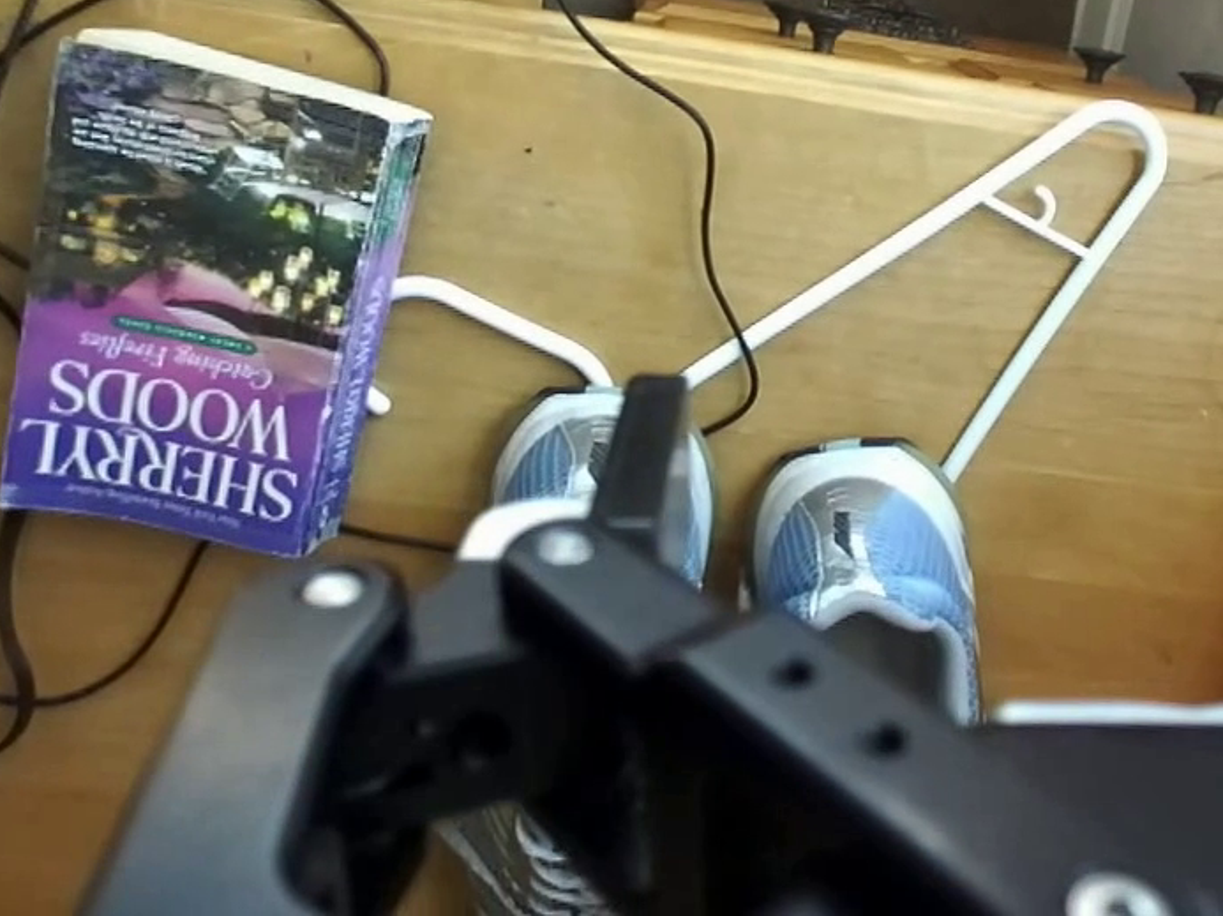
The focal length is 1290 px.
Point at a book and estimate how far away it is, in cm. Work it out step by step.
Position in the image: (233, 168)
Edge pixels: (168, 529), (248, 61)
Size in pixels = √((248 − 168)² + (529 − 61)²) = 475 px
True size ≈ 17.3 cm
Distance from the camera = focal length × true size ÷ size in pixels = 1290 × 17.3 ÷ 475 = 47.0 cm
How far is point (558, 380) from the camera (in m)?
0.500
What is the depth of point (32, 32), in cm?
44.7
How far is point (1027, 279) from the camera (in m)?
0.505
